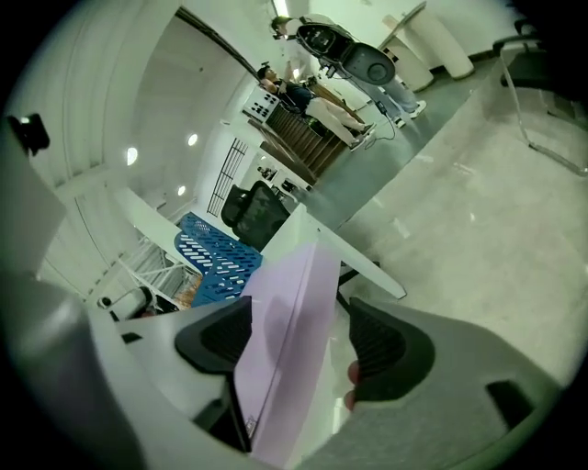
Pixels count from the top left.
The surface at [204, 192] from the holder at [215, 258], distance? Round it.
It's about 867 centimetres.
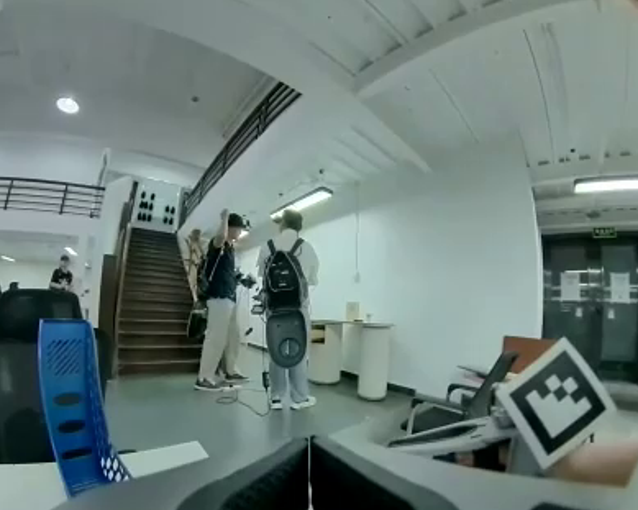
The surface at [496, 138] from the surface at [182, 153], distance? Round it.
It's about 705 centimetres.
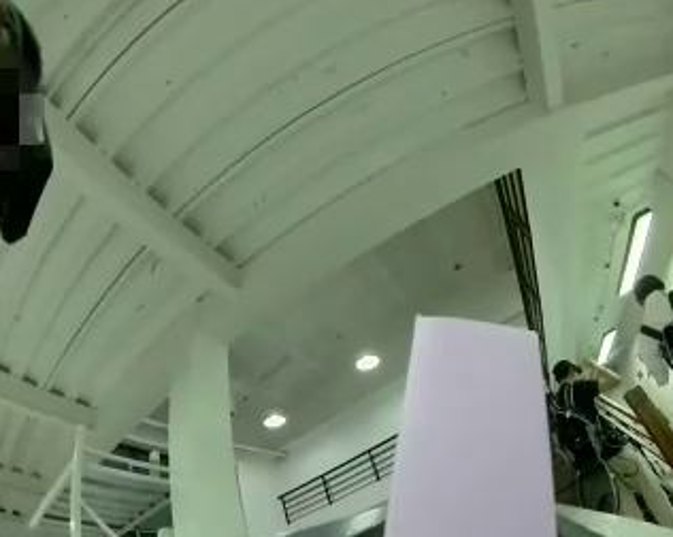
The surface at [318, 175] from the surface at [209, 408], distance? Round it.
It's about 134 centimetres.
